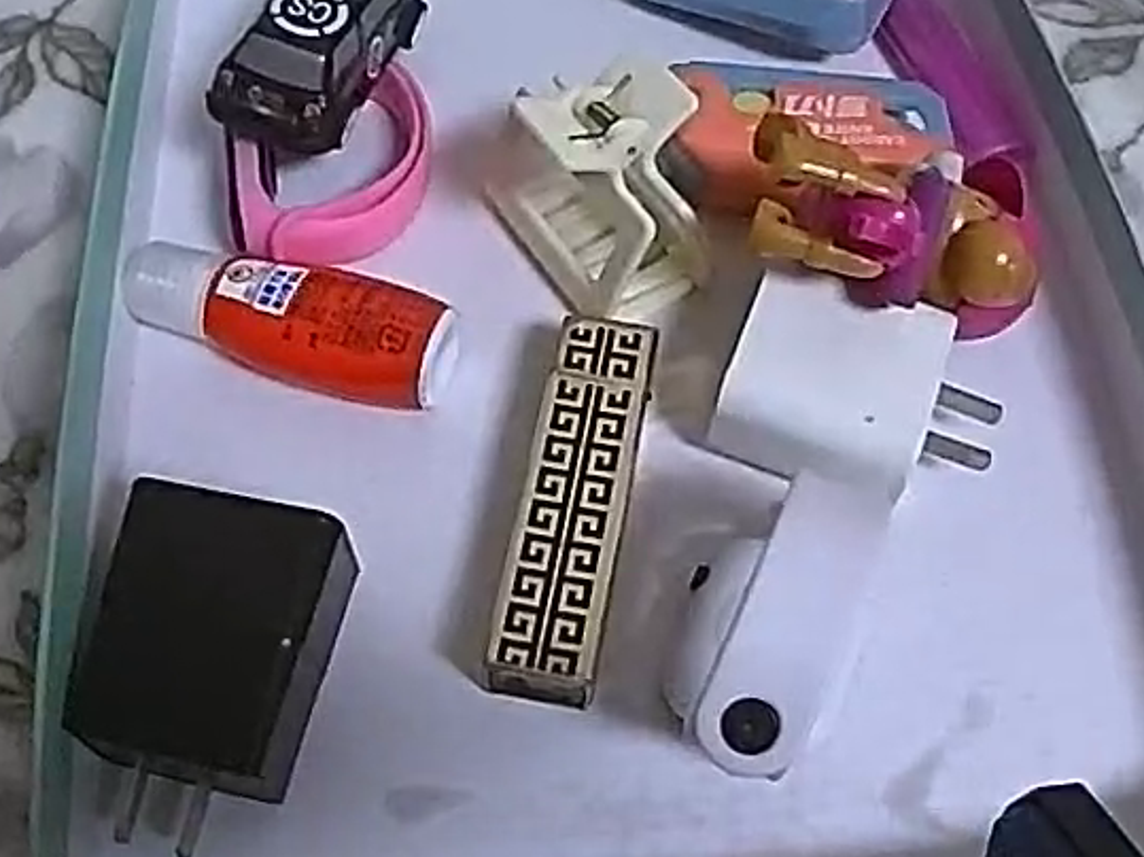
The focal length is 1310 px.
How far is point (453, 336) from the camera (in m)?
0.288
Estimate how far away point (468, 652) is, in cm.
25.0
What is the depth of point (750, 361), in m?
0.249
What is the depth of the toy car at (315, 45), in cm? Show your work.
Physical size ≈ 3.1 cm
Edges: (261, 8), (372, 84)
Size in the image = sqrt((372 - 261)^2 + (84 - 8)^2) = 135 px
Distance from the camera = focal length * physical size / size in the image = 1310 * 3.1 / 135 = 30.1 cm
